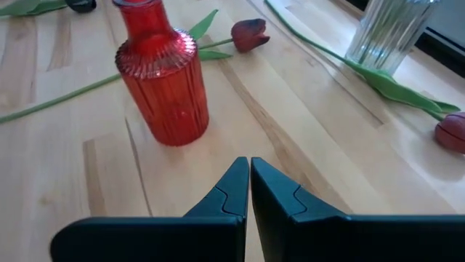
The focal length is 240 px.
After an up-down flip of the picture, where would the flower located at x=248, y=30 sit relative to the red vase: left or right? right
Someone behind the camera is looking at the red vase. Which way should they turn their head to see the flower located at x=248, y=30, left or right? right
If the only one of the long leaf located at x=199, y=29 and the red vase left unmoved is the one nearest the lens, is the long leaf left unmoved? no
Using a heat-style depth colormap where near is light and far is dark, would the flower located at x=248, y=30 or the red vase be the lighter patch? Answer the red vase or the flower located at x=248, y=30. the red vase
